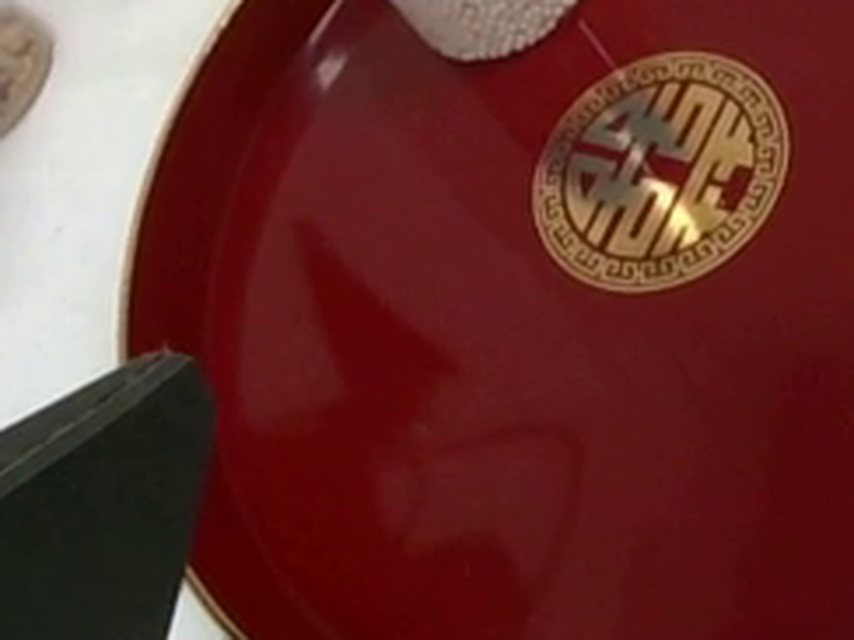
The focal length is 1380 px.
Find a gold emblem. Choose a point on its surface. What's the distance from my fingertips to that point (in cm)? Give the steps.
Where the fingertips would meet: pixel (568, 376), depth ≈ 14.9 cm
Gold emblem: pixel (659, 176), depth ≈ 35.5 cm
Forward = object depth - fingertip depth = 35.5 - 14.9 = 20.6 cm
Right of the fingertips ≈ 1.6 cm
Down from the fingertips ≈ -2.5 cm
Distance = √(forward² + right² + down²) = √(20.6² + 1.6² + (-2.5)²) = 20.8 cm
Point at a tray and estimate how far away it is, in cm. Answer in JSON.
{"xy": [575, 501], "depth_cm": 32.0}
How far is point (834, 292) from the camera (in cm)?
31.9
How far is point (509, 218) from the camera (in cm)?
36.8
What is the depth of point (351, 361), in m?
0.366
